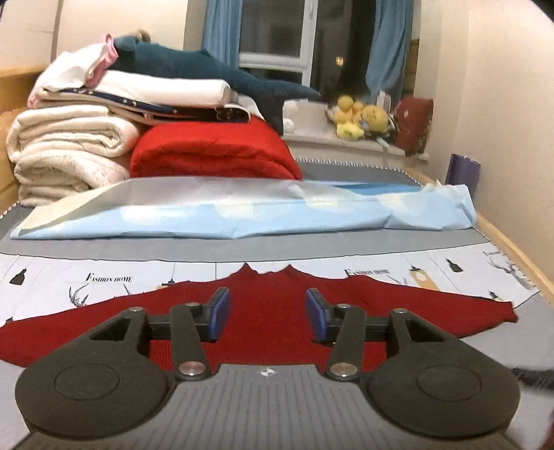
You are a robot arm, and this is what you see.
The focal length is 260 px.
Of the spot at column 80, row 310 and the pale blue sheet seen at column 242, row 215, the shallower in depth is the spot at column 80, row 310.
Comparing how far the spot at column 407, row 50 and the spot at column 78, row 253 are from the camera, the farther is the spot at column 407, row 50.
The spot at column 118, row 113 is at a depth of 71.0 cm.
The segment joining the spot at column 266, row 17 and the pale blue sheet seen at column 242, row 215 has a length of 185.1 cm.
